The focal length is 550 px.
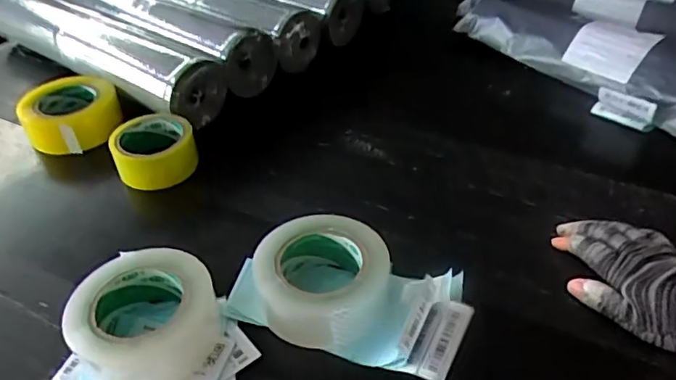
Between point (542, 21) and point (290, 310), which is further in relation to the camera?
point (542, 21)

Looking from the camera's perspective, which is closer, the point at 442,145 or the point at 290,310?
the point at 290,310

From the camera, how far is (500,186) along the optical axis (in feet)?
2.152

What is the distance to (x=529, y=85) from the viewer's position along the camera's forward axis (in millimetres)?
833

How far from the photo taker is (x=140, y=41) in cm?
81.8

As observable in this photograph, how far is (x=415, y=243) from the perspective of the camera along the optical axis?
60.3cm

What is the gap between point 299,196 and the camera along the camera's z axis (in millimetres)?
667

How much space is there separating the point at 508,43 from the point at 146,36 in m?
0.562

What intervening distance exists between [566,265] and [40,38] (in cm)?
87.1

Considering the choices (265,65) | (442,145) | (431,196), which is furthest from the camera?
(265,65)

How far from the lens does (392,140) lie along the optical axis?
738mm

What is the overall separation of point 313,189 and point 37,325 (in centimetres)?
32.4

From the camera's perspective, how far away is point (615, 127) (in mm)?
752

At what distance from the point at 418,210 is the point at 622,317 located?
233 millimetres

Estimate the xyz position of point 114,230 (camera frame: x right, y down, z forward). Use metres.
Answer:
(-0.252, 0.046, 0.623)

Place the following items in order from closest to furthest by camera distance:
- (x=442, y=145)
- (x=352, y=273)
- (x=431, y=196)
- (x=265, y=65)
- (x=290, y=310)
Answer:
(x=290, y=310)
(x=352, y=273)
(x=431, y=196)
(x=442, y=145)
(x=265, y=65)

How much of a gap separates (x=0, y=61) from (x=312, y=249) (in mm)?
763

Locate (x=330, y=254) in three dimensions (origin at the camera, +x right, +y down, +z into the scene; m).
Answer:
(-0.008, 0.065, 0.557)

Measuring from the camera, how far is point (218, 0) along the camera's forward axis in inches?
38.18

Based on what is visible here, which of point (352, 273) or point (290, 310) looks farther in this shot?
point (352, 273)

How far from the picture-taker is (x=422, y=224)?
0.621m

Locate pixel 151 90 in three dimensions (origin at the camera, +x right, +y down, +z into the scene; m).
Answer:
(-0.258, -0.138, 0.767)

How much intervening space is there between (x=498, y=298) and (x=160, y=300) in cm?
33.0
